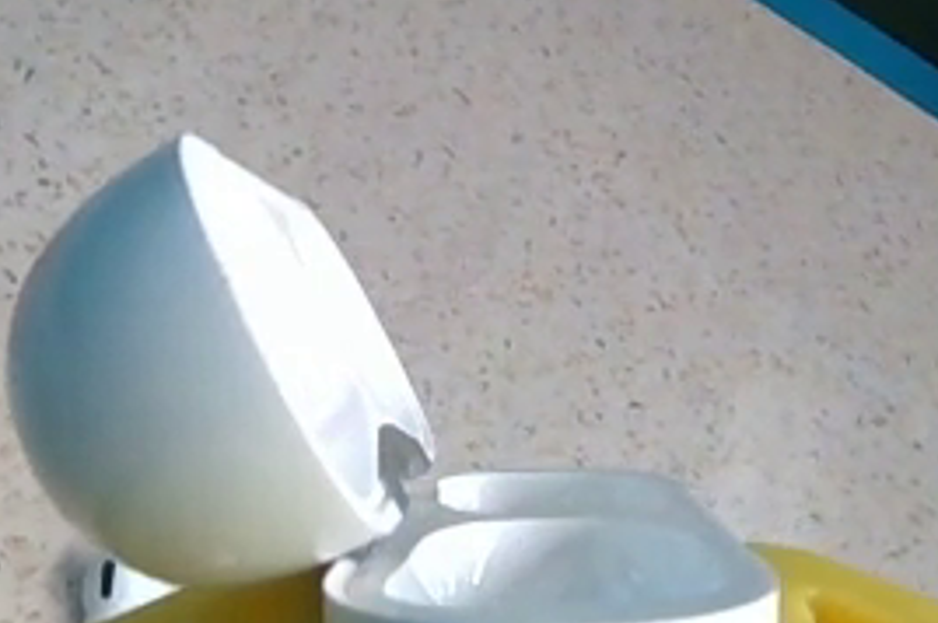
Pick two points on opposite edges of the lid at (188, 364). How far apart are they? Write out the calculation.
Physical size ≈ 2.1 cm
Opposite edges: (93, 197), (305, 568)
Size in pixels = √((305 − 93)² + (568 − 197)²) = 427 px
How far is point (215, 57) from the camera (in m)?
0.44
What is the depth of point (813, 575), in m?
0.08
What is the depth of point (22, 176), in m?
0.37
